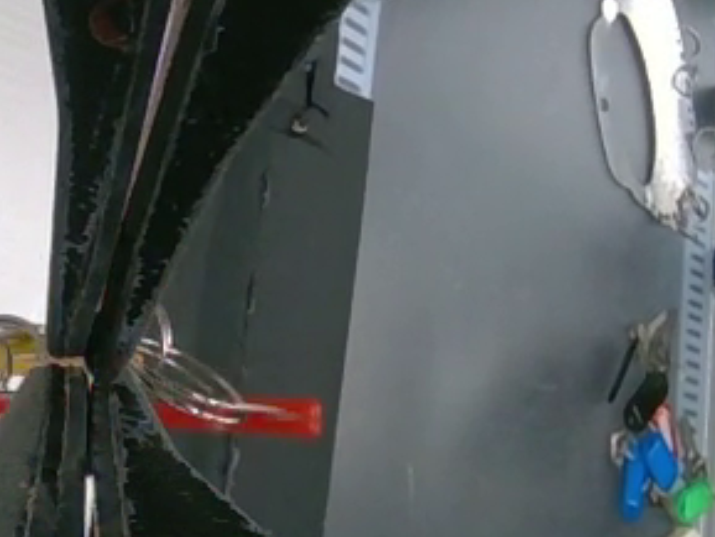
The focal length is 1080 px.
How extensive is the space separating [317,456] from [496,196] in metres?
0.203

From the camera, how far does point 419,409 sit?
1.897 feet

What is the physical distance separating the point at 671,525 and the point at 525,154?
0.277m

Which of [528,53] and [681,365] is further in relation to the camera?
[681,365]

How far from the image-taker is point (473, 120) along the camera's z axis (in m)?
0.630

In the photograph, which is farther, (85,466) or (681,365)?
(681,365)

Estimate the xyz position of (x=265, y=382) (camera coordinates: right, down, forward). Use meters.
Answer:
(-0.043, 0.052, 0.493)

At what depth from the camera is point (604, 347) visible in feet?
2.374

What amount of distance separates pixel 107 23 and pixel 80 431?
4.3 centimetres

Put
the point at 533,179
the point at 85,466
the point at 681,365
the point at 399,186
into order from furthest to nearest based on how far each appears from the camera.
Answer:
the point at 681,365
the point at 533,179
the point at 399,186
the point at 85,466

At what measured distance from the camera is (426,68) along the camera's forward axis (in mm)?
600

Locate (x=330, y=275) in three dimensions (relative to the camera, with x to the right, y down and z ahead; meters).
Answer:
(-0.015, 0.004, 0.531)

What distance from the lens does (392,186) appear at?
57.2 cm

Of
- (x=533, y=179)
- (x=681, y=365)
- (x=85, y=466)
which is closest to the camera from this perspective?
(x=85, y=466)

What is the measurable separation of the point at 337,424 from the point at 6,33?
0.807 feet

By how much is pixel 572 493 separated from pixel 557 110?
0.231 meters

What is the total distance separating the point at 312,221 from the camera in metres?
0.523

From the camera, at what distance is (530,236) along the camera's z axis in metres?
0.667

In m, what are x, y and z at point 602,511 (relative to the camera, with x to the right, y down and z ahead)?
(0.143, 0.148, 0.707)

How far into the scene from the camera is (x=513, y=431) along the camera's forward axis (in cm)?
64.2

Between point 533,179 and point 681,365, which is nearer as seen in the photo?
point 533,179

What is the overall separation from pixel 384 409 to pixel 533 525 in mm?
147

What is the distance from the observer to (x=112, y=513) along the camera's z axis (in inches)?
3.55
